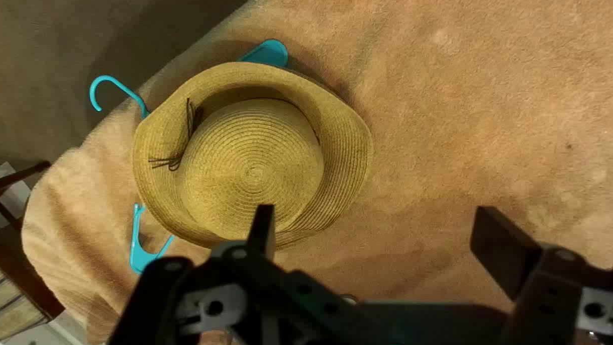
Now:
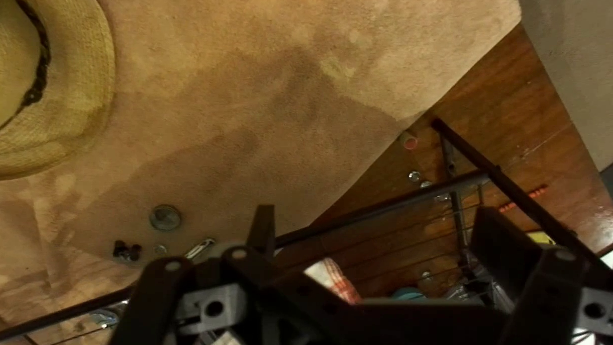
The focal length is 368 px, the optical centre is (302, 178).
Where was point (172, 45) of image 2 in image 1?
[408, 176]
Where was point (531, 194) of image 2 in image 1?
out of view
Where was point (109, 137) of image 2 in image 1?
[328, 232]
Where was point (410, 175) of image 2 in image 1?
hidden
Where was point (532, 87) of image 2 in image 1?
out of view
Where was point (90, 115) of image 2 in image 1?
[331, 219]
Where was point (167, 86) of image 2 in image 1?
[391, 204]
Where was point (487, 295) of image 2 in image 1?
out of view
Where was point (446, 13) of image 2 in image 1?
out of view
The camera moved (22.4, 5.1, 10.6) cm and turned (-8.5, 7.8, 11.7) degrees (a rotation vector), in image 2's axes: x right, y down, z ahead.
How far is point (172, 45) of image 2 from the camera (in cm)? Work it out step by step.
Match in image 1: (408, 176)
Lens distortion: small
With the camera's turn undone = (408, 176) rotated by (8.5, -7.8, -11.7) degrees = (349, 106)
Parallax in x = 349 - 172 = 177 px
Pixels from centre = 349 - 302 = 47 px
Depth = (focal length × move right - pixels from centre × move ahead) / parallax = (368 × 22.4 - 47 × 10.6) / 177 = (8243.2 - 498.2) / 177 = 7745 / 177 = 43.8 cm
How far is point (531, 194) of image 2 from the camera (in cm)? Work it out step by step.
Match in image 1: out of view, so can't triangulate
Estimated depth ≈ 60.1 cm
